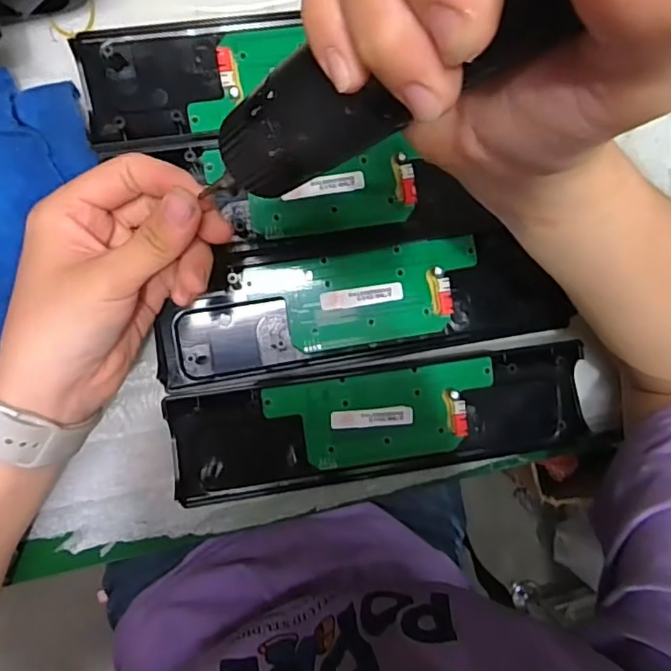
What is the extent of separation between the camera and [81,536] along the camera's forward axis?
1.059ft

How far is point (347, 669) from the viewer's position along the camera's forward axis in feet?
0.94

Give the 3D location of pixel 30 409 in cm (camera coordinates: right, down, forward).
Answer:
(-12.9, 3.1, 23.2)

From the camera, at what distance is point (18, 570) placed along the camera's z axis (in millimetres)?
318

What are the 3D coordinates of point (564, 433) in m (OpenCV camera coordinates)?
(0.145, 0.062, 0.346)

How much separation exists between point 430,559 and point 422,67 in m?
0.44

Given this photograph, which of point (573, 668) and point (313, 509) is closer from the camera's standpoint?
point (573, 668)

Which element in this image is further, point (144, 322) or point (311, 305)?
point (311, 305)

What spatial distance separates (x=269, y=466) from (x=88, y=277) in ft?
0.51

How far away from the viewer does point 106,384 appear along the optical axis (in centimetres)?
25.6

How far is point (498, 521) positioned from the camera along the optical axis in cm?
115.5

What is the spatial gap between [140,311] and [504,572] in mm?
1104

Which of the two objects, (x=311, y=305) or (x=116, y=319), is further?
(x=311, y=305)

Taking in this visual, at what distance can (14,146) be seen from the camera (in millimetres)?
302

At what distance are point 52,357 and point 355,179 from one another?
188mm

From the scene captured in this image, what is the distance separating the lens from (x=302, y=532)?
0.47 meters

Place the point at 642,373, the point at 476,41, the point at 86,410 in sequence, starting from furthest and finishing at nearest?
1. the point at 642,373
2. the point at 86,410
3. the point at 476,41

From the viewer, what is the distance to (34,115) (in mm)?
292

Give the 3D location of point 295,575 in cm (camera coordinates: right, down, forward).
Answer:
(-3.1, 18.4, 42.0)

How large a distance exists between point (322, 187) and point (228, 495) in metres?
0.19

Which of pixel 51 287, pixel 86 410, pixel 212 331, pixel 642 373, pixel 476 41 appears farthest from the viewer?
pixel 212 331

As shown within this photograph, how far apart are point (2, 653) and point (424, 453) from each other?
3.633ft

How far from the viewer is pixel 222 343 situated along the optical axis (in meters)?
0.32
